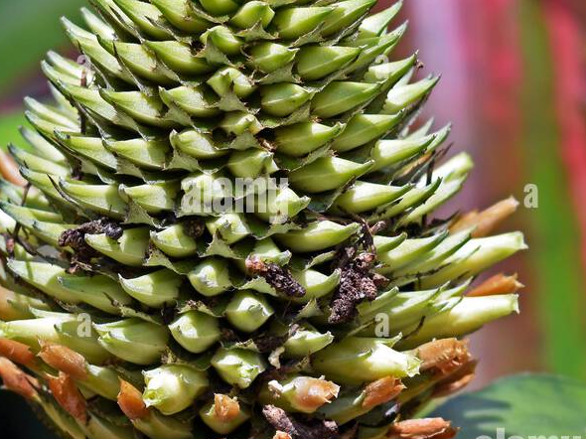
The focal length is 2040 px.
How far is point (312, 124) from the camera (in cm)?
32.1
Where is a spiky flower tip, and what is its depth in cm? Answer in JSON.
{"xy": [234, 221], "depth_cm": 31.6}
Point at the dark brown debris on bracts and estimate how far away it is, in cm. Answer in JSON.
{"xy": [355, 277], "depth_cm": 31.8}
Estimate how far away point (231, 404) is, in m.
0.310
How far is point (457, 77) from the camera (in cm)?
51.9
